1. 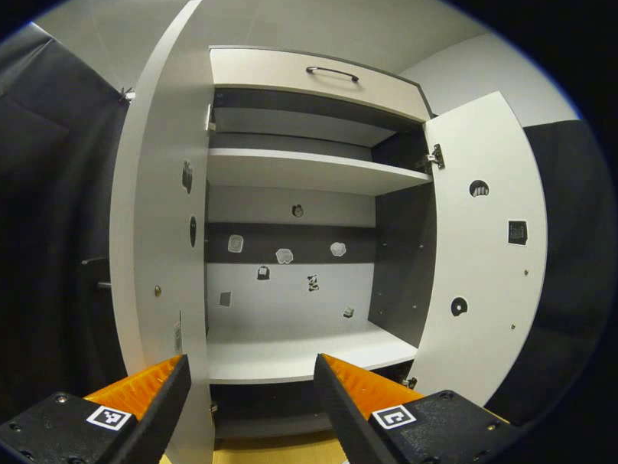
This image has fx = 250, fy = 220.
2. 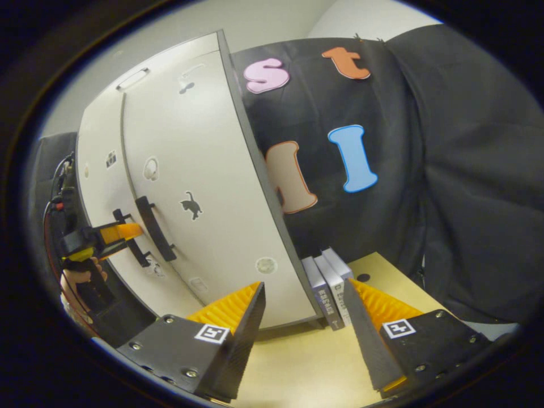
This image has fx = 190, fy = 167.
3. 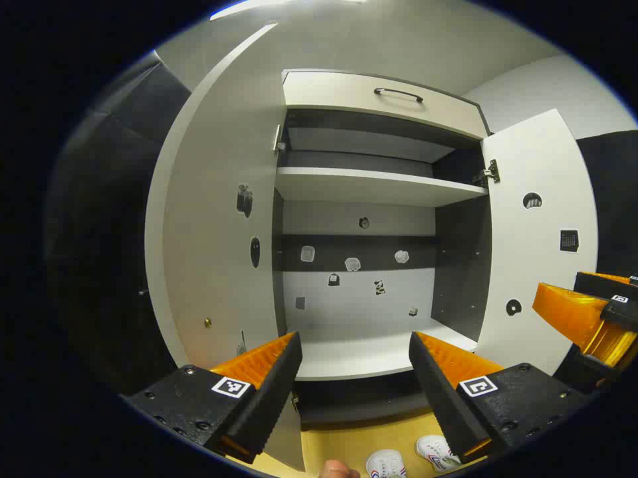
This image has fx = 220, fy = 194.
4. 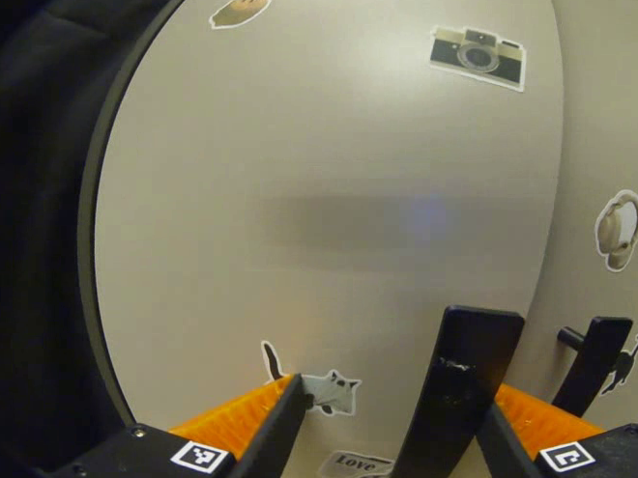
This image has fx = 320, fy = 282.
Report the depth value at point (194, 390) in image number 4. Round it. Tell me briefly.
Around 16cm.

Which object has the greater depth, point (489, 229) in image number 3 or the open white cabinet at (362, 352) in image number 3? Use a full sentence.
The open white cabinet at (362, 352) in image number 3 is the more distant one.

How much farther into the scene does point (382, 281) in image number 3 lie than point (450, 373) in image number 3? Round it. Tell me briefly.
by 49cm

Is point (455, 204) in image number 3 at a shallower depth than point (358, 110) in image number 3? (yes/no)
no

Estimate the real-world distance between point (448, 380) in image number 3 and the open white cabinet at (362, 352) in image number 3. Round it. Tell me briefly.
Around 40cm.

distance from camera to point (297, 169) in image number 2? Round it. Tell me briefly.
The depth is 66cm.

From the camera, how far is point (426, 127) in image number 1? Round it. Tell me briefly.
45cm from the camera.

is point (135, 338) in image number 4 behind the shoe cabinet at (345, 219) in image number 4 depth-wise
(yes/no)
yes

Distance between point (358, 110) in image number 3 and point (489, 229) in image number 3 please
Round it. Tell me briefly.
About 39cm apart.

